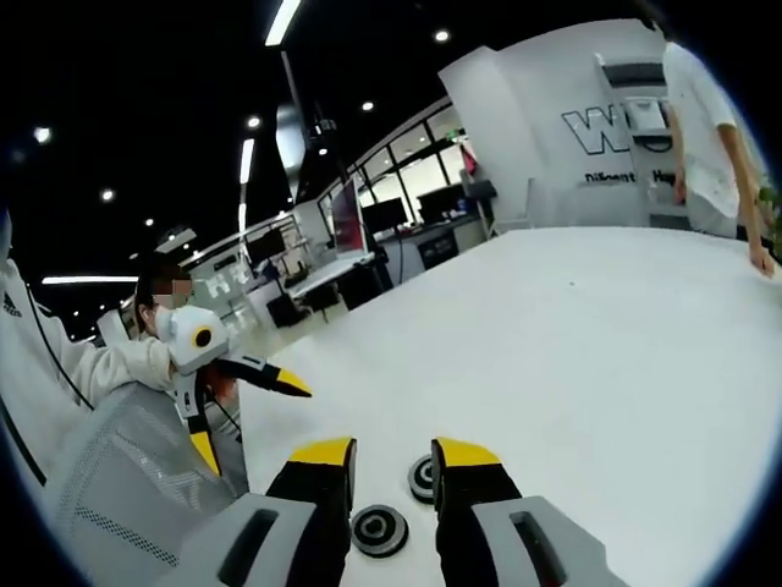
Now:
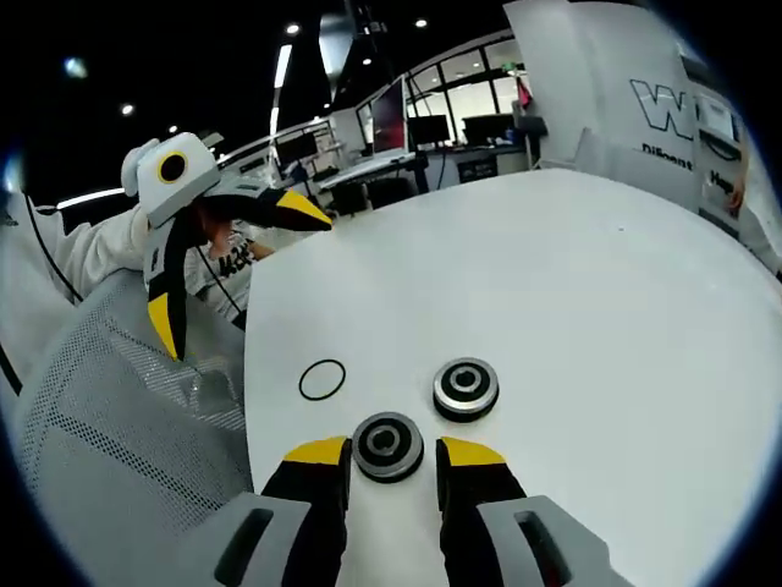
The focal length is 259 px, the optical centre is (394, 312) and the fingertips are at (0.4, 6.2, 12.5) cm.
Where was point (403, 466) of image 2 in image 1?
[392, 543]
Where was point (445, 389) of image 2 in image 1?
[418, 482]
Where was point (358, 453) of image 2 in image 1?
[355, 535]
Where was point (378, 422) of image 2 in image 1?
[368, 513]
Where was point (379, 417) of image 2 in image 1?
[369, 509]
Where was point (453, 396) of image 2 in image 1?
[427, 486]
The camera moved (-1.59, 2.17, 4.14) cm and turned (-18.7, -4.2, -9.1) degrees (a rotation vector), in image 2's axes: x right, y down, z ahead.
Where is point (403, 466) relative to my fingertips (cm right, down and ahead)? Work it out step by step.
Match in image 1: (392, 543)
Lens distortion: too large to triangulate
Depth ≈ 12.1 cm
Right of the camera ≈ 0.5 cm
Down from the camera ≈ 8.2 cm
From the fingertips = (right, down, depth) - fingertips = (0.5, 8.2, 12.1) - (0.4, 6.2, 12.5) = (0.1, 2.0, -0.4) cm
Would closing now pinch that exact spot? no
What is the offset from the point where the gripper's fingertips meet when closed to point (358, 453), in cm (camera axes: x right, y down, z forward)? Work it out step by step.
Match in image 1: (355, 535)
Lens distortion: too large to triangulate
Depth ≈ 13.1 cm
Right of the camera ≈ -2.0 cm
Down from the camera ≈ 7.9 cm
From the fingertips = (right, down, depth) - fingertips = (-2.0, 7.9, 13.1) - (0.4, 6.2, 12.5) = (-2.4, 1.7, 0.6) cm
Would closing now pinch that exact spot? maybe
